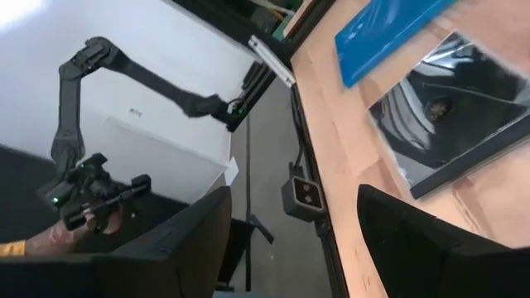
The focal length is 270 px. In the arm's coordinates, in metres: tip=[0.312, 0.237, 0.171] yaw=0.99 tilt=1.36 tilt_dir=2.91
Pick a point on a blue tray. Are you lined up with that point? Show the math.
Blue tray: pixel (391, 20)
Spot straight below the gripper: (518, 280)
Gap right in the image ≈ 0.050 m (measured parallel to the ground, though from here the point appears left of the landing spot)
Gap up in the image ≈ 0.330 m
Image right, in the arm's axes = (cos(yaw), sin(yaw)) = (cos(0.99), sin(0.99)) = (0.549, 0.836)
Image up, in the arm's axes = (-sin(yaw), cos(yaw)) = (-0.836, 0.549)
Move = gap right × image right + gap up × image up = 0.050 × (0.549, 0.836) + 0.330 × (-0.836, 0.549) = (-0.248, 0.223) m
New position = tip + move = (0.312, 0.237) + (-0.248, 0.223) = (0.064, 0.460) m
Distance to move = √((-0.248)² + 0.223²) = 0.334 m
Lined up (within 0.02 m)? 0.334 ≥ 0.02, so no
